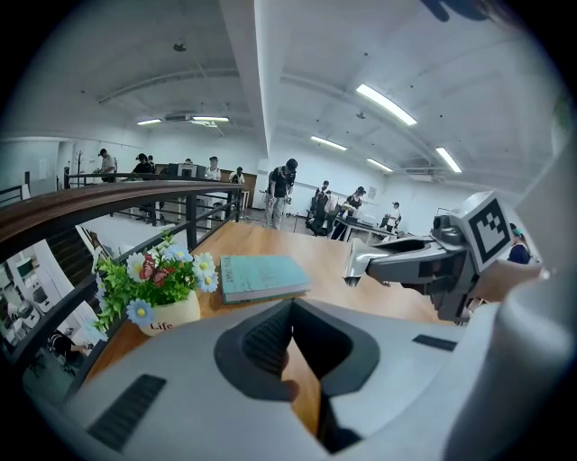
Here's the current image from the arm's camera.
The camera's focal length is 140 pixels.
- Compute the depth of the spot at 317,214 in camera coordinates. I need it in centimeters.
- The spot at 317,214 sits 252.2 cm from the camera.
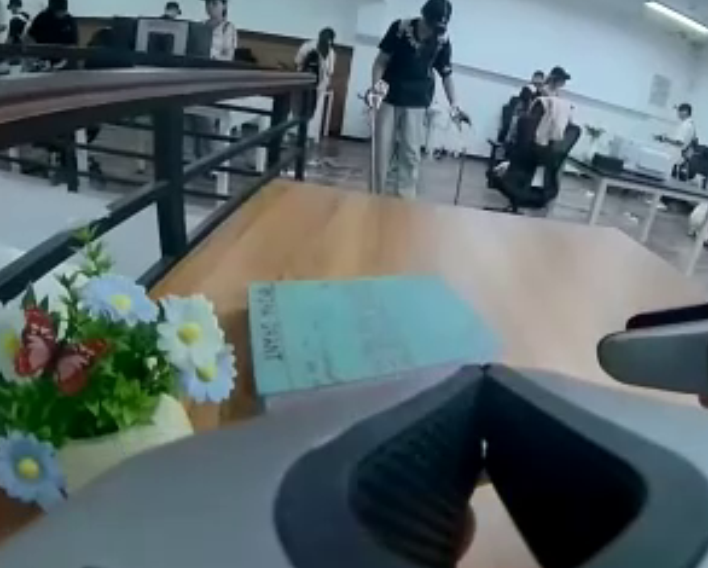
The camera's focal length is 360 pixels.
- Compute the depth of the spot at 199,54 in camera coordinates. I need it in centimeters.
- The spot at 199,54 sits 214.3 cm from the camera.
